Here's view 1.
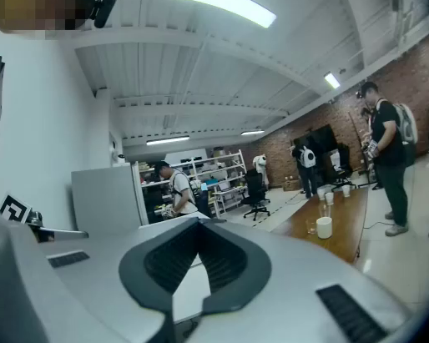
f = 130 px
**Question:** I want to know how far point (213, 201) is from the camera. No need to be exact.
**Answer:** 2.9 m

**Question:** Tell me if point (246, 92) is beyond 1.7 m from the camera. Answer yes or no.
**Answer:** yes

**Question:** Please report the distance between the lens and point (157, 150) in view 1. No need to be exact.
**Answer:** 3.7 m

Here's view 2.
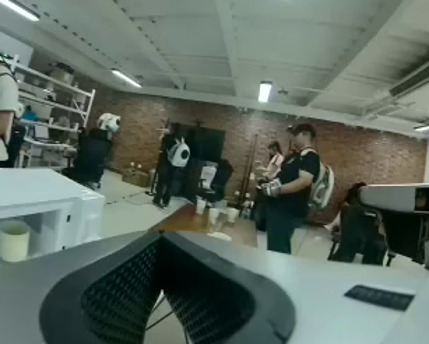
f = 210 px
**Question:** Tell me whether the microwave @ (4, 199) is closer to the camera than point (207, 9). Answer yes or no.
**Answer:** yes

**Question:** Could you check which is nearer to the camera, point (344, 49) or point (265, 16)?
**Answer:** point (265, 16)

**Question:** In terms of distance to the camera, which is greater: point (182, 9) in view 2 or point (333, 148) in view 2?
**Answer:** point (333, 148) in view 2

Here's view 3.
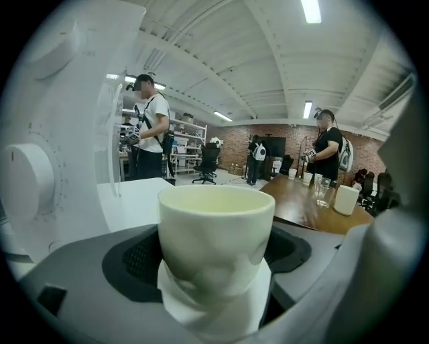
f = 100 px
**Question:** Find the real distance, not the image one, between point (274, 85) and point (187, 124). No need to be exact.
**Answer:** 2.9 m

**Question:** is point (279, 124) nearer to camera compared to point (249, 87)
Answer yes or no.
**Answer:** no

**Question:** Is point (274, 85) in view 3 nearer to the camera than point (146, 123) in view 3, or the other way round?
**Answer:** point (146, 123) in view 3

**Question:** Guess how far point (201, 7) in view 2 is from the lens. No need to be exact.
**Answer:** 2.0 m

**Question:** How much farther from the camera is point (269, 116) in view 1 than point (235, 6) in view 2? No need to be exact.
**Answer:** 2.2 m

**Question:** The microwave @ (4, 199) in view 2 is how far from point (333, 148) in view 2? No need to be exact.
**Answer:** 5.8 m

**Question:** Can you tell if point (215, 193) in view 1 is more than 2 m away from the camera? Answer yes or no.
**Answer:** yes

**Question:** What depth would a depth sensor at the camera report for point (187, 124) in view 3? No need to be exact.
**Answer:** 3.1 m

